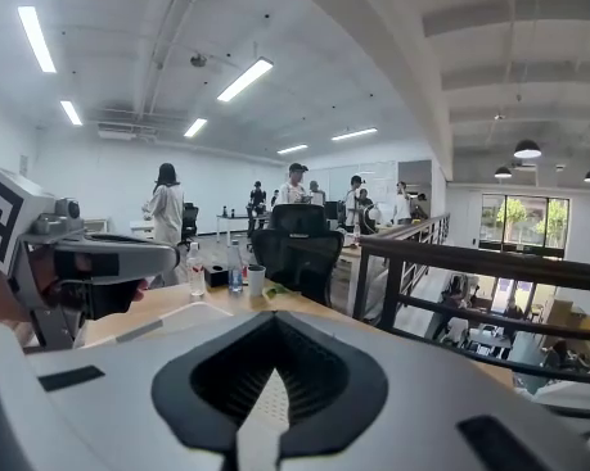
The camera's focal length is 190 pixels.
Query: Does the spot at pixel (197,66) lie farther from the camera than the spot at pixel (130,217)?
Result: No.
Query: Let me know the depth of the spot at pixel (289,141). Round it.
Result: Around 5.9 m.
Query: From the camera, how far is the spot at pixel (284,67)? Round it.
Result: Around 2.7 m.
Query: Is the spot at pixel (225,105) more in the foreground than the spot at pixel (270,89)?
Result: No.
Query: How far is the spot at pixel (270,89) located from the spot at pixel (130,217)? Round it.
Result: Around 4.7 m.
Query: i need the depth for the spot at pixel (207,102)
Round it.
Result: Around 3.6 m.
